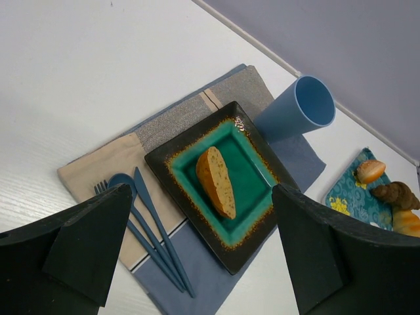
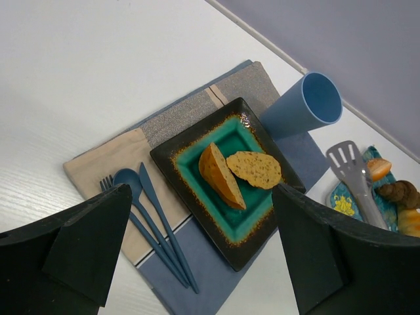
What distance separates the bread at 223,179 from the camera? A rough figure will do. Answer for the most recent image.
35 cm.
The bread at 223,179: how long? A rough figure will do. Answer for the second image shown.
9 cm.
